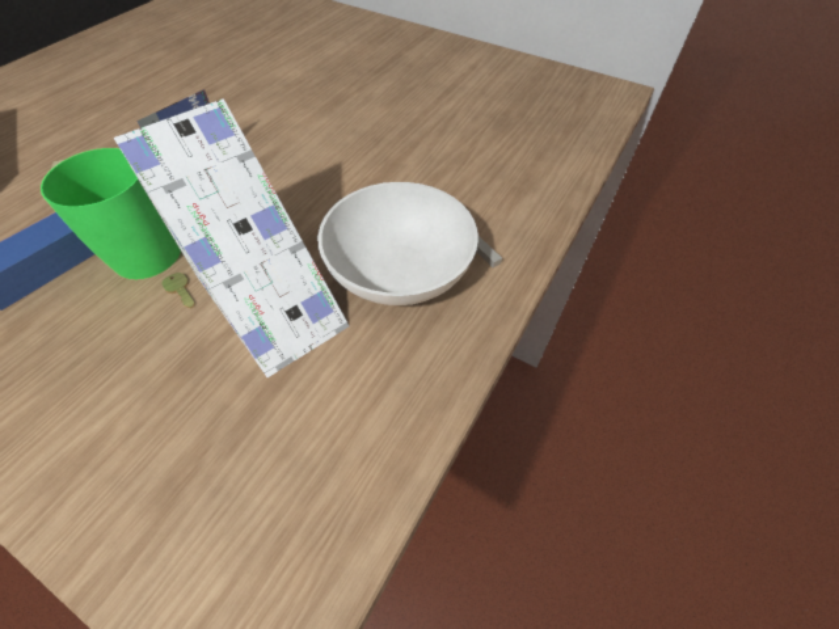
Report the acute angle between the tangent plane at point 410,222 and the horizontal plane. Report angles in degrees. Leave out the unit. 44
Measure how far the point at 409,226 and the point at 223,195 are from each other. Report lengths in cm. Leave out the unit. 18
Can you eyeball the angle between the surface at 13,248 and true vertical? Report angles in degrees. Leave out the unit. 90
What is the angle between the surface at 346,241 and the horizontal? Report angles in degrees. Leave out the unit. 49
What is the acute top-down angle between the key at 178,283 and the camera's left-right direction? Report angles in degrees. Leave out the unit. 51
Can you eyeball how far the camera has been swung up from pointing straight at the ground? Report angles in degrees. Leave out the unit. 35
